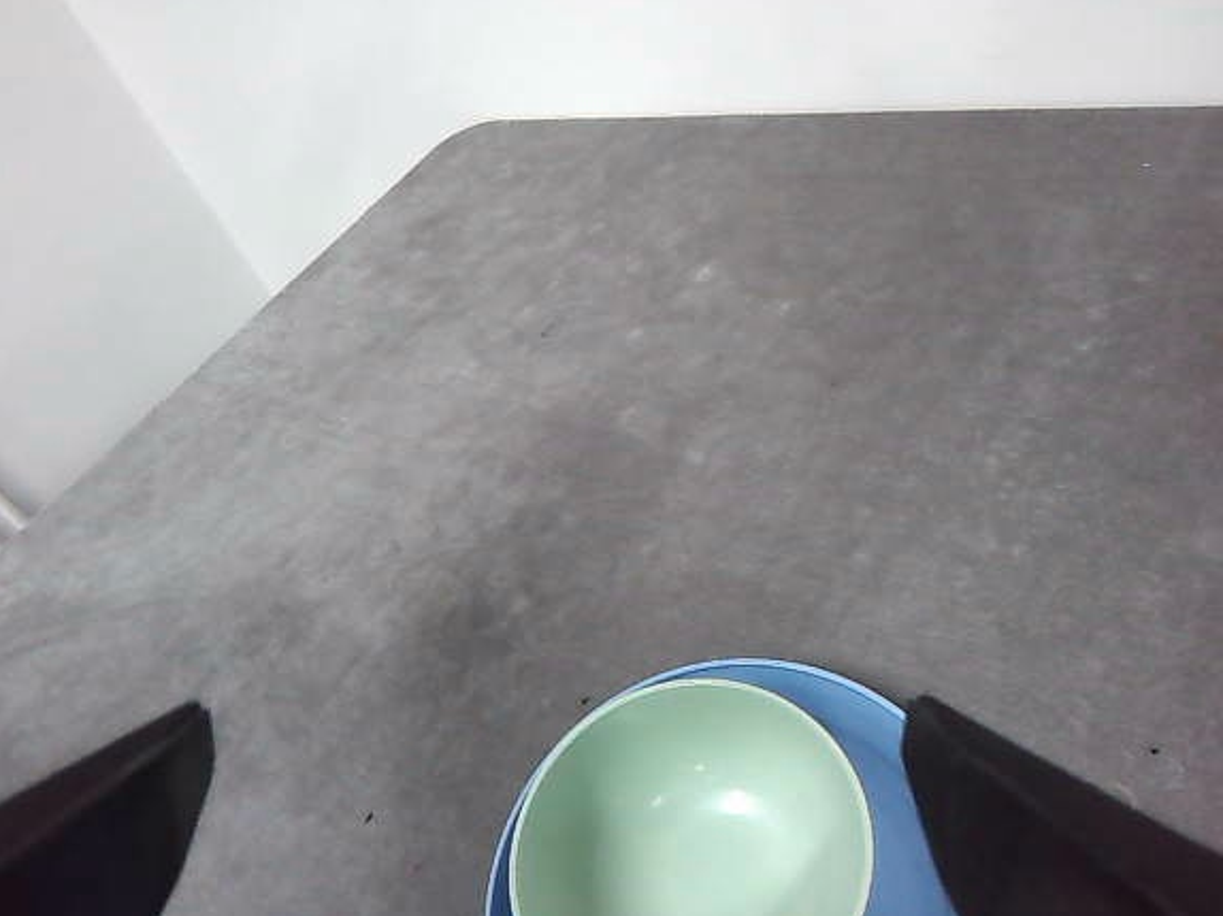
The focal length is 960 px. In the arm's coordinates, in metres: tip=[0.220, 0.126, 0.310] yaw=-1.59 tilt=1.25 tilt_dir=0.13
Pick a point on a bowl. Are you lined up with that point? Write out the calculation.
Bowl: pixel (691, 851)
Where the gripper would land if lowered straight down: below the picture
Gap right in the picture ≈ -0.053 m
Gap up in the picture ≈ 0.133 m
Picture right, in the arm's axes = (cos(yaw), sin(yaw)) = (cos(-1.59), sin(-1.59)) = (-0.019, -1.000)
Picture up, in the arm's axes = (-sin(yaw), cos(yaw)) = (1.000, -0.019)
Move = gap right × picture right + gap up × picture up = -0.053 × (-0.019, -1.000) + 0.133 × (1.000, -0.019) = (0.134, 0.050) m
Goal = tip + move = (0.220, 0.126) + (0.134, 0.050) = (0.354, 0.176) m
Length of the move = √(0.134² + 0.050²) = 0.143 m
Lined up (within 0.02 m)? 0.143 ≥ 0.02, so no
